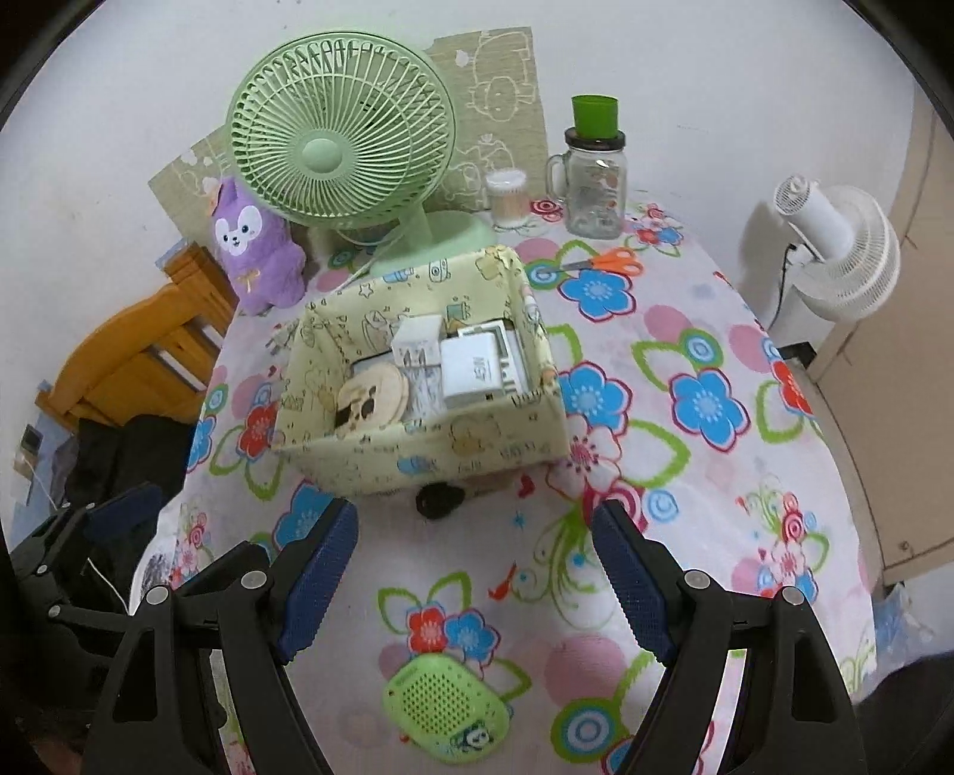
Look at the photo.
Question: If a level laser beam moves downward across the image from its top, which of the green lid at x=594, y=111 or the white square block at x=415, y=346 does it cross first?
Answer: the green lid

Question: Standing equally far from each, which of the white square block at x=415, y=346 or the box at x=508, y=431 would call for the shorter focal length to fill the shot?
Answer: the box

Question: For an arm entering from the left edge of the camera's view, which of the green lid at x=594, y=111 or the white square block at x=415, y=346 is first in line?
Answer: the white square block

Question: Compared with the green lid at x=594, y=111, does the white square block at x=415, y=346 have more room between it and the photo's top edge?
Answer: yes

Question: From the camera's view, which side of the green lid at x=594, y=111 faces away from the white square block at x=415, y=346, left or right, so a sideways reach there won't hit the white square block at x=415, y=346?
Answer: right

